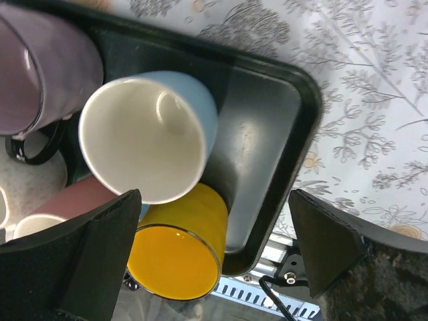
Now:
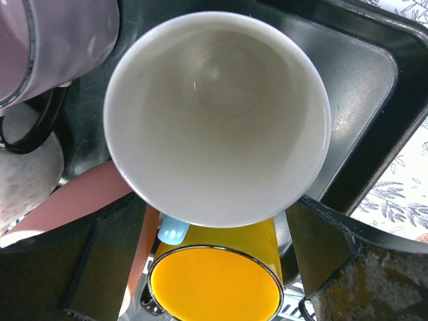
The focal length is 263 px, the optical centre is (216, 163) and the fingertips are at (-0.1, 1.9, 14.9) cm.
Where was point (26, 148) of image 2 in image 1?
[39, 161]
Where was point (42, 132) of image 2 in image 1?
[51, 150]
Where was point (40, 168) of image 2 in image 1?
[49, 177]
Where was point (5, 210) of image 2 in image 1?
[24, 206]
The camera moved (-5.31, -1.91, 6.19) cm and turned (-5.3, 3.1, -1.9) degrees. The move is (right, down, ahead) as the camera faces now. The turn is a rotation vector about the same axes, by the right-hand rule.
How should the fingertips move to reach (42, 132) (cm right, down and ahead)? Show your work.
In image 1: (51, 150)
Lens distortion: small
Without the rotation = (51, 150) rotated by (5.3, -3.1, 1.9) degrees = (30, 118)
Shift in y = 118 - 132 = -14 px
Pixels from centre = 118 - 163 = -45 px
Depth = (focal length × move down - pixels from centre × move ahead) / shift = (263 × (-1.91) - (-45) × 6.19) / (-14) = (-502.33 - (-278.55)) / (-14) = -223.78 / (-14) = 16.0 cm
Right of the camera ≈ -10.8 cm
Down from the camera ≈ -1.9 cm
Offset = (right, down, depth) - fingertips = (-10.8, -1.9, 16.0) - (-0.1, 1.9, 14.9) = (-10.7, -3.8, 1.1) cm
Would the fingertips close on that exact spot? no
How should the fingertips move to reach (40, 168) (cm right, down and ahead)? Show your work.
In image 1: (49, 177)
Lens distortion: small
Without the rotation = (49, 177) rotated by (5.3, -3.1, 1.9) degrees = (28, 147)
Shift in y = 147 - 168 = -21 px
Pixels from centre = 147 - 163 = -16 px
Depth = (focal length × move down - pixels from centre × move ahead) / shift = (263 × (-1.91) - (-16) × 6.19) / (-21) = (-502.33 - (-99.04)) / (-21) = -403.29 / (-21) = 19.2 cm
Right of the camera ≈ -13.0 cm
Down from the camera ≈ 0.3 cm
Offset = (right, down, depth) - fingertips = (-13.0, 0.3, 19.2) - (-0.1, 1.9, 14.9) = (-12.9, -1.6, 4.3) cm
Would the fingertips close on that exact spot? no
